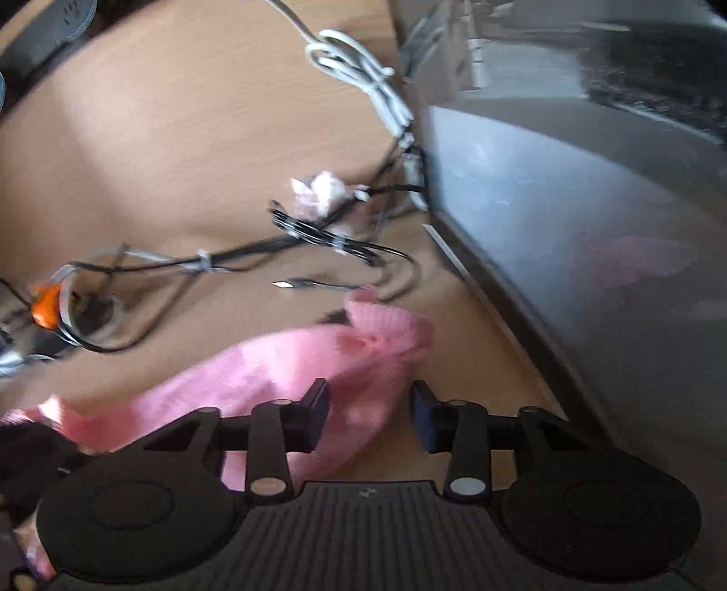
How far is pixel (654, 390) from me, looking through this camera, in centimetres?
7.9
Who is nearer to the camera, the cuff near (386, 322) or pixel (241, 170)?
cuff near (386, 322)
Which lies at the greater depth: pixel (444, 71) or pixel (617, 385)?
pixel (444, 71)
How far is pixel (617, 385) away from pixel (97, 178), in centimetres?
43.5
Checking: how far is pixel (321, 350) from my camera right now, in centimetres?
15.0
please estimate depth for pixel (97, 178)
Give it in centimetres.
24.9
